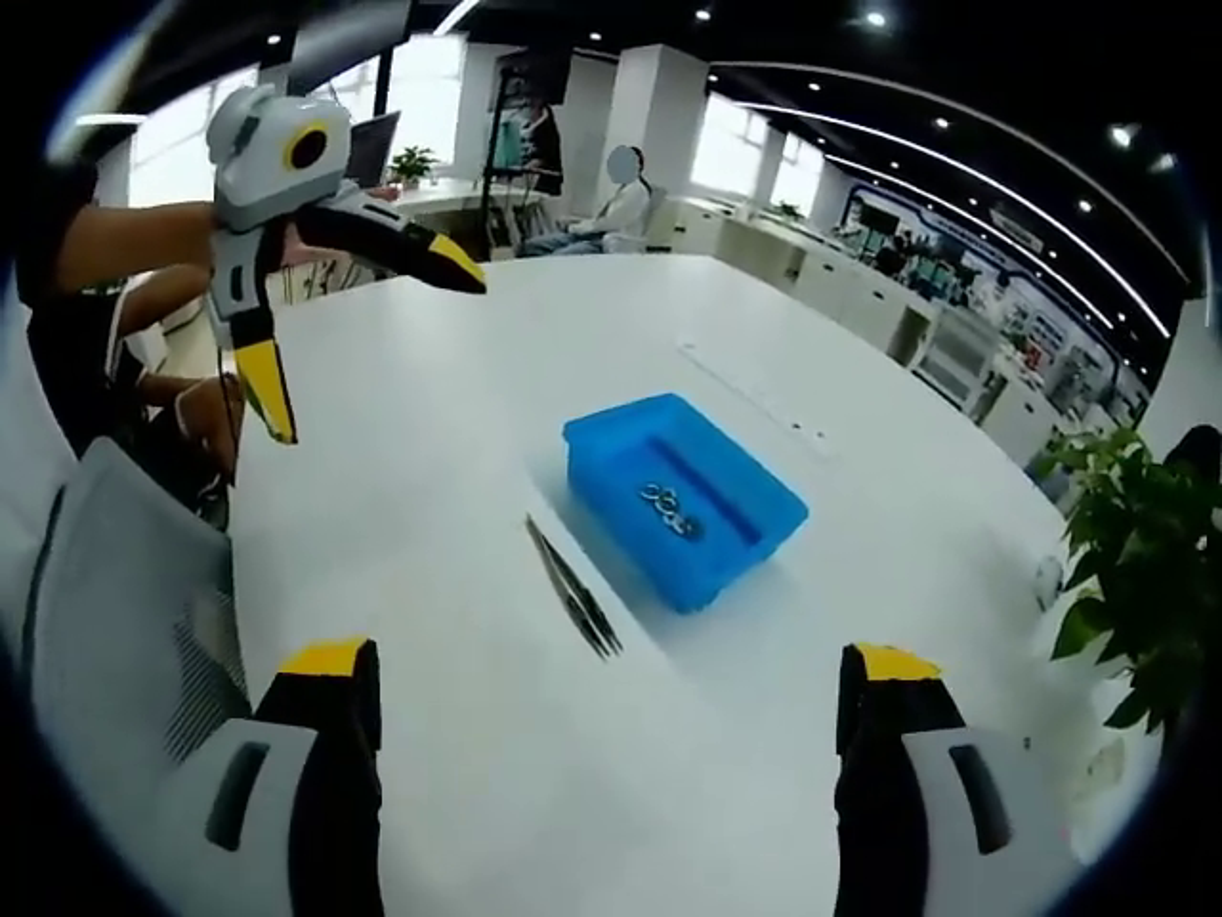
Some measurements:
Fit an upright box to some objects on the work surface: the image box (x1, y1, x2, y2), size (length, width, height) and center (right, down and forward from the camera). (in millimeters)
1. blue plastic bin: [563, 394, 808, 613]; [172, 130, 51]; [53, 25, 312] mm

